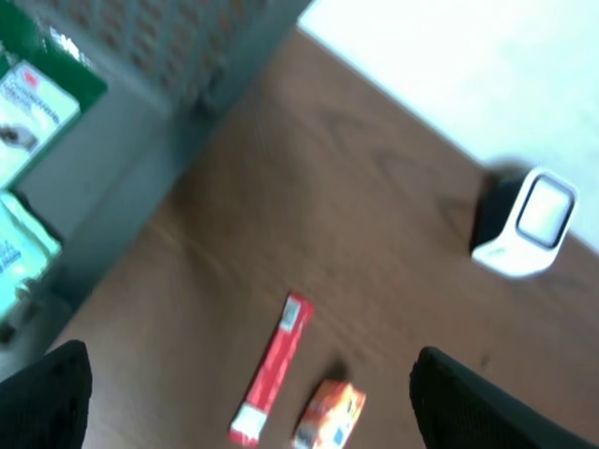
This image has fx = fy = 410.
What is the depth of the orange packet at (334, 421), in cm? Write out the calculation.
Real size ≈ 4.8 cm
Edges: (307, 408), (351, 430)
Size in pixels = sqrt((351 - 307)^2 + (430 - 408)^2) = 49 px
Distance = focal length * real size / size in pixels = 410 * 4.8 / 49 = 40.2 cm
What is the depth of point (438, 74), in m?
0.512
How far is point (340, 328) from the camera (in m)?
0.461
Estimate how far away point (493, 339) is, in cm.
52.8
